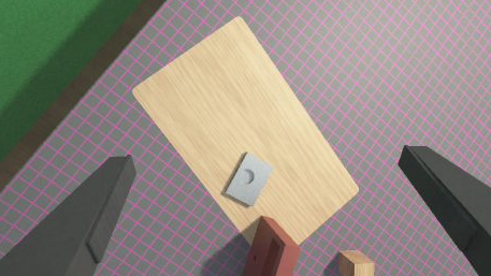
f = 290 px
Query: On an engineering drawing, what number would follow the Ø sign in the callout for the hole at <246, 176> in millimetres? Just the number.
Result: 24
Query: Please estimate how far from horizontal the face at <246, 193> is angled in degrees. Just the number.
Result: 0
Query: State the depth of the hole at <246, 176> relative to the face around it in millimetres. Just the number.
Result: 7
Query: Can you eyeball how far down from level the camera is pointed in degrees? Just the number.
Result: 76
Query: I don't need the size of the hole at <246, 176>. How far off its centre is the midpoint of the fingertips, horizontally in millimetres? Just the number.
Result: 110
